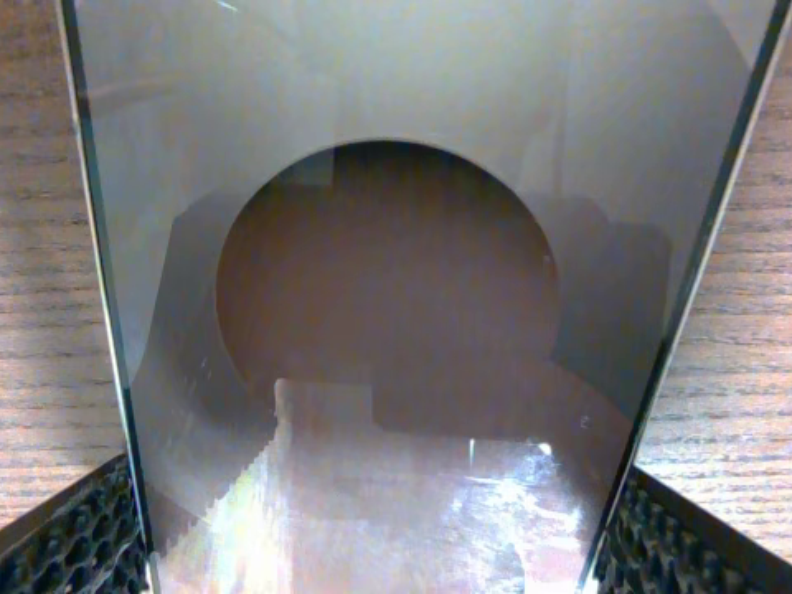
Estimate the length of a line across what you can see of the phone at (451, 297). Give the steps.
Real span ≈ 8.5 cm
Opposite edges: (104, 297), (690, 297)
Span in pixels = 690 − 104 = 586 px
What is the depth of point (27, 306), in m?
0.08
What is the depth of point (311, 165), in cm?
6.9
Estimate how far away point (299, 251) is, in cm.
7.4
